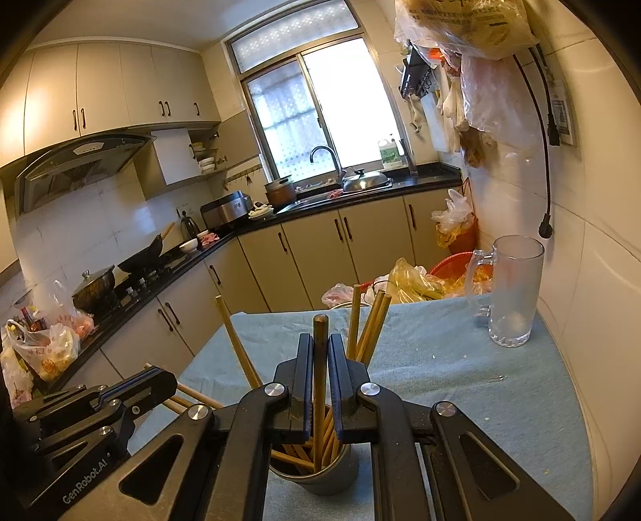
Q: Using depth, how far is the point at [372, 168] from the blue-cloth table at [461, 385] (centimetres)?
A: Roughly 178 cm
Q: Please determine how far apart the dark round holder at [333, 469] and the point at [327, 295] are. (in centimetres)
A: Roughly 73 cm
Q: The blue-cloth table at [461, 385] closer than the dark round holder at [333, 469]? Reply YES or NO.
A: NO
Q: Going by depth from the camera, is the point at [327, 295] the nearer one relative to the point at [208, 106]? Reply YES or NO.
A: YES
Q: How far apart are the point at [188, 142] and the point at [319, 308] in real space, point to point (centimetres)?
A: Roughly 159 cm
Q: What's the z-distance of the point at [319, 308] from the camera (centimetres)?
A: Roughly 170 cm
Q: Along the viewing direction, how far away is the point at [372, 168] (centimetres)?
A: Roughly 173 cm
